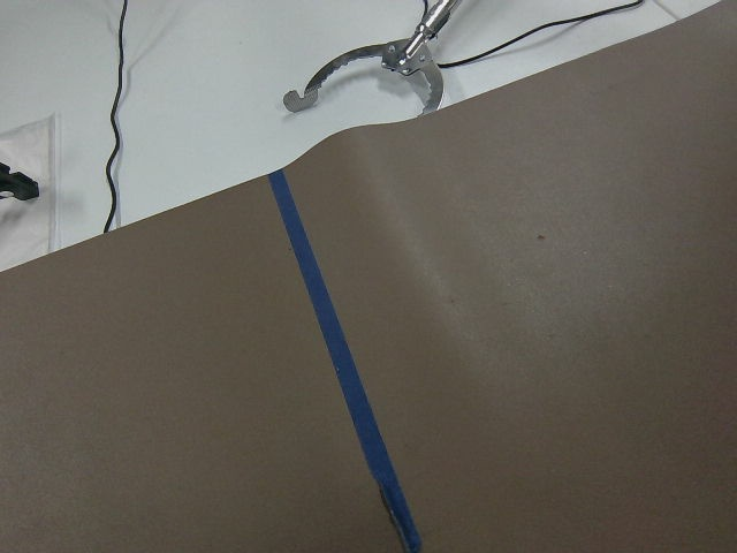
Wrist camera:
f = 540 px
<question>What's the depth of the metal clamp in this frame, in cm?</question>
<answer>51.7 centimeters</answer>
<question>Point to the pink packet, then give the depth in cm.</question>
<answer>Not in this picture</answer>
